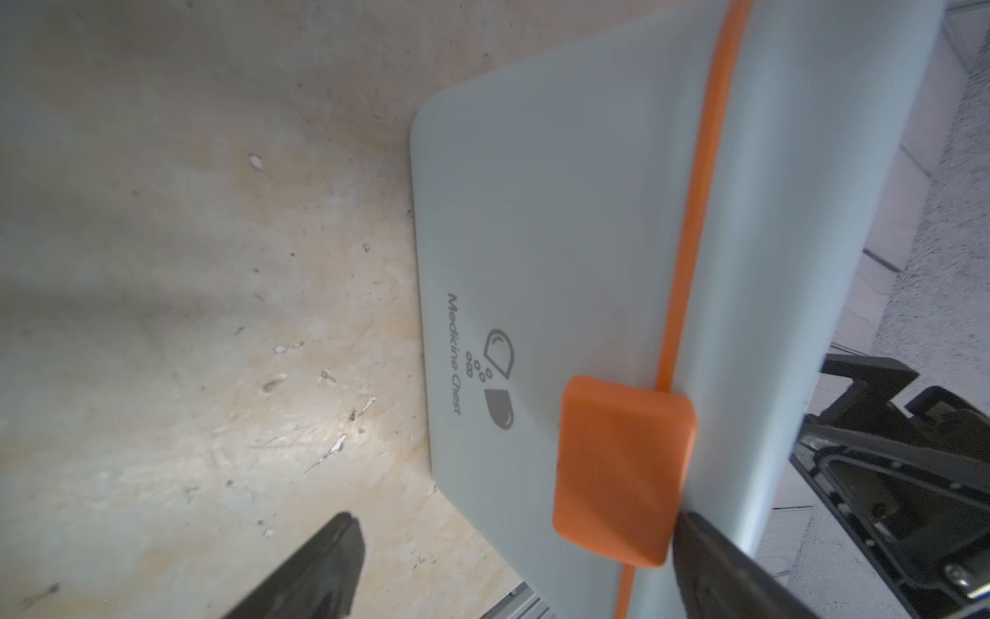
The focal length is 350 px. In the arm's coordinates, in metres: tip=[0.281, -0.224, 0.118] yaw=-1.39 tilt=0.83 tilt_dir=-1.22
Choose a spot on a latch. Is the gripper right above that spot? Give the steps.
Latch: at (622, 472)
Going straight down, the gripper lands at: (343, 388)
Gap right in the image ≈ 0.018 m
Gap up in the image ≈ 0.019 m (as if seen from straight overhead; perspective puts the point's pixel below the landing spot)
Image right, in the arm's axes = (cos(yaw), sin(yaw)) = (cos(-1.39), sin(-1.39)) = (0.180, -0.984)
Image up, in the arm's axes = (-sin(yaw), cos(yaw)) = (0.984, 0.180)
Move = gap right × image right + gap up × image up = 0.018 × (0.180, -0.984) + 0.019 × (0.984, 0.180) = (0.022, -0.014) m
New position = tip + move = (0.281, -0.224) + (0.022, -0.014) = (0.303, -0.238) m
Length of the move = √(0.022² + (-0.014)²) = 0.026 m
Lined up (within 0.02 m)? 0.026 ≥ 0.02, so no
